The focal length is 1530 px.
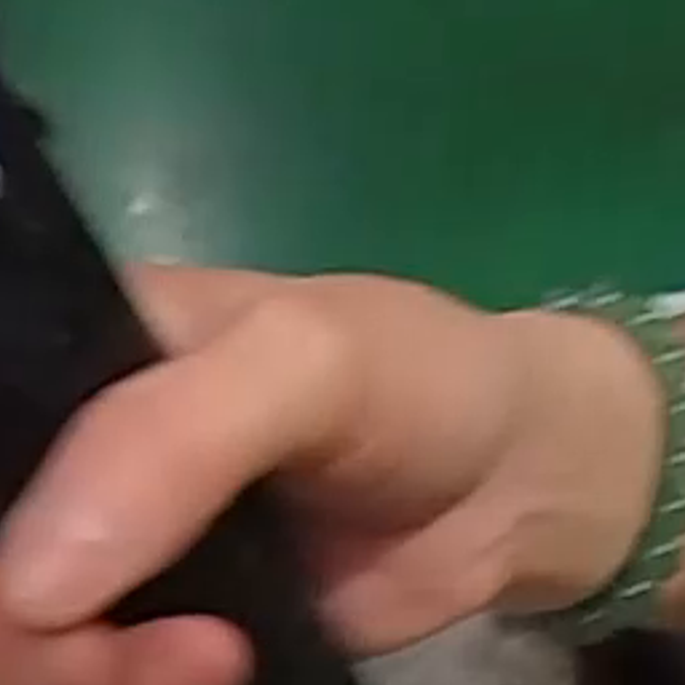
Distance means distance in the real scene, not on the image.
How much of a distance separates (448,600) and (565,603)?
1.82 inches

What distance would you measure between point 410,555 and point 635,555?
62 mm

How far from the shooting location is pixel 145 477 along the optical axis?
0.633ft

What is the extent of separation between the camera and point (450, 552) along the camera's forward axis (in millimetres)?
253

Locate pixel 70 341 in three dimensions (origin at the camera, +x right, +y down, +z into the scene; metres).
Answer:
(-0.036, 0.000, 0.202)

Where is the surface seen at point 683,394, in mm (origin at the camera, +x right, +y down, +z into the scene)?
(65, 10, 293)

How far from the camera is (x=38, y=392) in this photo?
201 mm

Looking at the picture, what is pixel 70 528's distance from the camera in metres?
0.19

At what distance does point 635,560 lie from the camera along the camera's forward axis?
0.29m

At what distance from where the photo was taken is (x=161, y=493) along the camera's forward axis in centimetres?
19.3

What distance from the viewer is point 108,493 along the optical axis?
191 millimetres

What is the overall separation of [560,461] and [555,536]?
1.5 cm

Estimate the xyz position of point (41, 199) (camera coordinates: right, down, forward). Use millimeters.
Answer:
(-38, -18, 197)

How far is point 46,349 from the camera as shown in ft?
0.66

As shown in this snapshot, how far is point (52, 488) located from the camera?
0.19m
